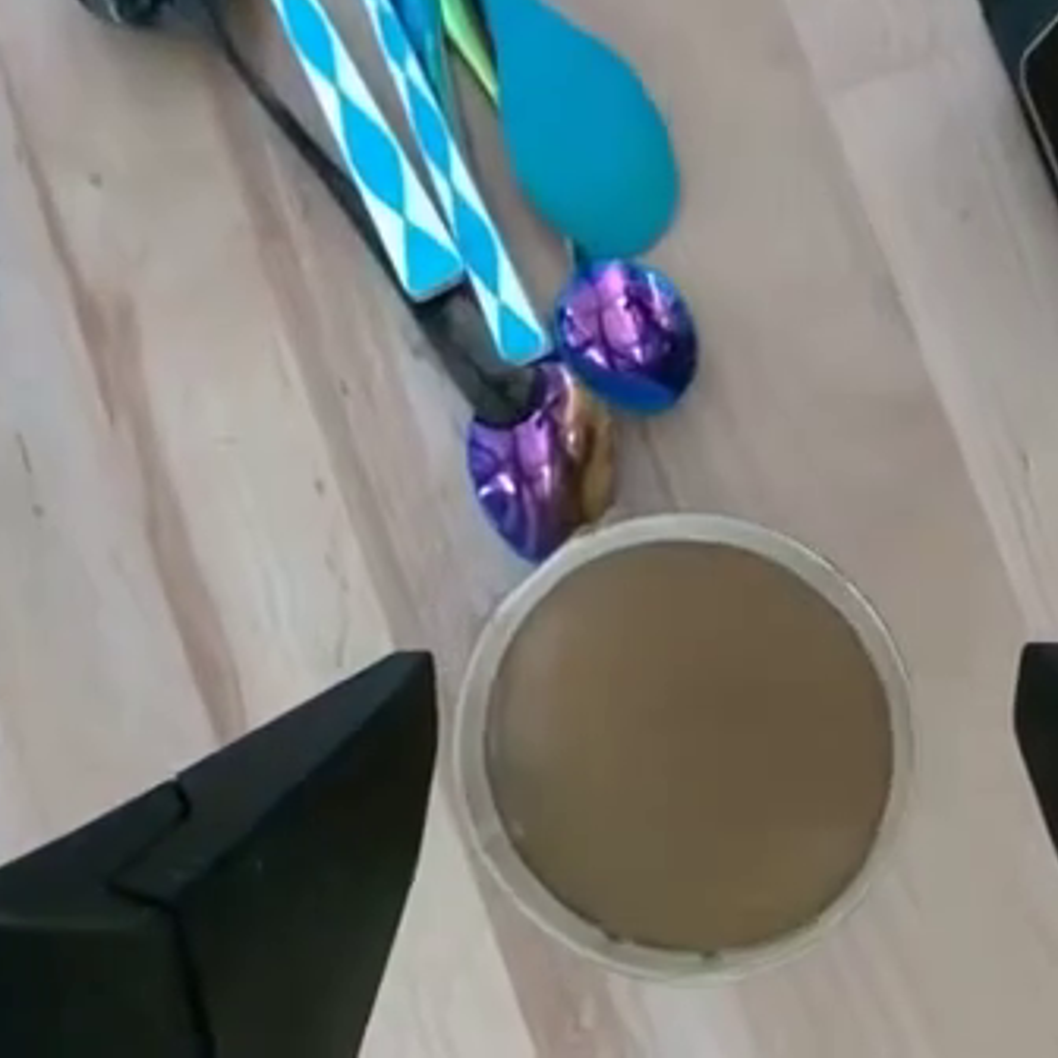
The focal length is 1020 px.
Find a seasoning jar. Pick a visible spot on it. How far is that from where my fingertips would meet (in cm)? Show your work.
Where the fingertips would meet: at (720, 679), depth ≈ 11.0 cm
Seasoning jar: at (684, 735), depth ≈ 12.1 cm
Forward = object depth − fingertip depth = 12.1 − 11.0 = 1.1 cm
Right of the fingertips ≈ -0.3 cm
Down from the fingertips ≈ 0.9 cm
Distance = √(forward² + right² + down²) = √(1.1² + (-0.3)² + 0.9²) = 1.5 cm
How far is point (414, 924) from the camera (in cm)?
23.3
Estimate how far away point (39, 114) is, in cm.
24.9
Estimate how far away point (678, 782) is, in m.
0.12
